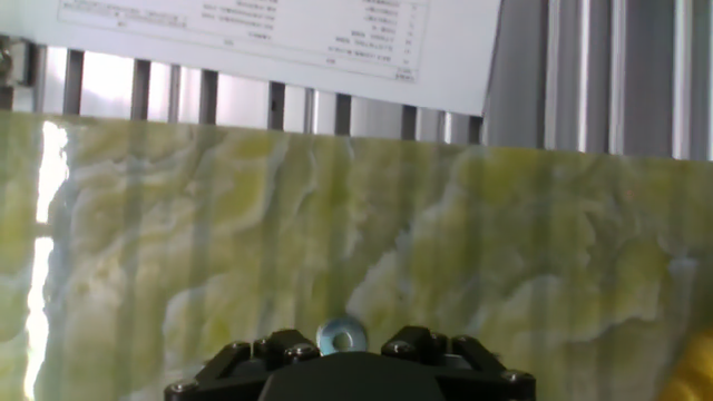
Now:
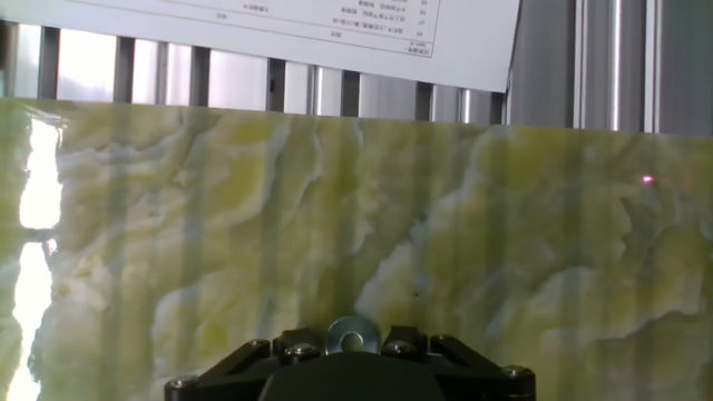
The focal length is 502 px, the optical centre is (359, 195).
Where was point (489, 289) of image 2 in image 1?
[466, 293]
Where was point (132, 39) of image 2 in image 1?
[148, 62]
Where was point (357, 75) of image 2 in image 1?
[349, 98]
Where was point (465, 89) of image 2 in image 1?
[446, 112]
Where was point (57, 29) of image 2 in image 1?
[81, 52]
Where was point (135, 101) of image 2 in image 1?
[150, 118]
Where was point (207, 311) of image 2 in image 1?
[212, 309]
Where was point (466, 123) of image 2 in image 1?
[447, 142]
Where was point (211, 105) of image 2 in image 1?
[218, 123]
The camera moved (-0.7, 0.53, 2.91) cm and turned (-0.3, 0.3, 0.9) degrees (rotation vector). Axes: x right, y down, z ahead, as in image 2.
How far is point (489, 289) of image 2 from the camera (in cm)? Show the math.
In image 1: (466, 293)
Lens distortion: small
Without the rotation = (466, 293) rotated by (0.3, -0.3, -0.9) degrees = (465, 288)
Parallax in x = 465 - 489 = -24 px
Pixels from centre = 465 - 359 = 106 px
Depth = (focal length · move right - pixels from centre · move ahead) / parallax = (502 · (-0.7) - 106 · 2.91) / (-24) = (-351.4 - 308.46) / (-24) = -659.86 / (-24) = 27.5 cm
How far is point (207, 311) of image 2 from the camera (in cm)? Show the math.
In image 1: (212, 309)
Lens distortion: small
Without the rotation = (212, 309) rotated by (0.3, -0.3, -0.9) degrees = (211, 309)
Parallax in x = 211 - 207 = 4 px, too small to triangulate
Depth ≈ 26.4 cm
